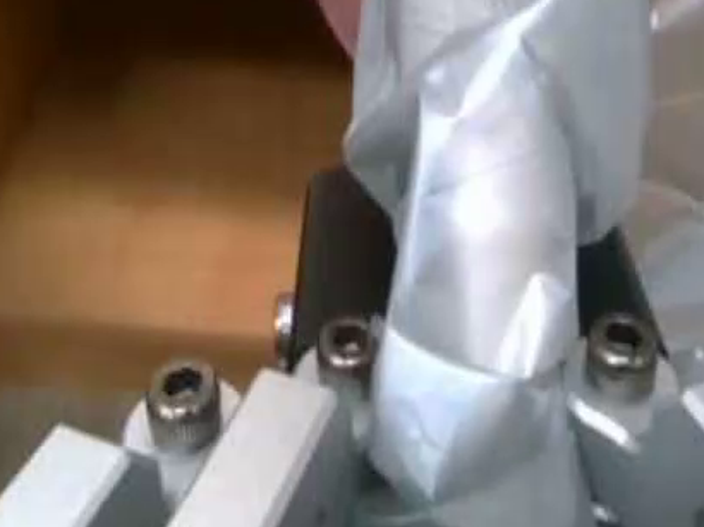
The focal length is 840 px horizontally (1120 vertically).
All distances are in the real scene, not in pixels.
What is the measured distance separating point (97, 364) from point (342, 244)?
1.416 feet

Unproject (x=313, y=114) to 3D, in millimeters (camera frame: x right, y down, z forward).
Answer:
(-27, -81, 600)

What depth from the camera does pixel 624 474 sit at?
0.319ft

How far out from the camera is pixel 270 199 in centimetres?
55.5

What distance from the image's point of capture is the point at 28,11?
1.827 feet

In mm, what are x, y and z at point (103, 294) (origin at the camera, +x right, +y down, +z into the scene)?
(-147, 12, 507)

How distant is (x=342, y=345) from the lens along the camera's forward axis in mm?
108

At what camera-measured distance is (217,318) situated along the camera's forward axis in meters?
0.507

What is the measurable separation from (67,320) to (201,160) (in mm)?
122

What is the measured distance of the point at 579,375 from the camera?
102 mm

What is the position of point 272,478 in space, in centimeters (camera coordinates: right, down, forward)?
(-0.7, 1.5, 8.2)

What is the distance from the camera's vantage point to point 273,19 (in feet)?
2.127

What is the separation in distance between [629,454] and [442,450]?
0.069ft

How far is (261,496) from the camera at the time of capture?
0.080 meters

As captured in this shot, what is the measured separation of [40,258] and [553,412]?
47.0 cm

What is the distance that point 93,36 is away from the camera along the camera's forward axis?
623 millimetres
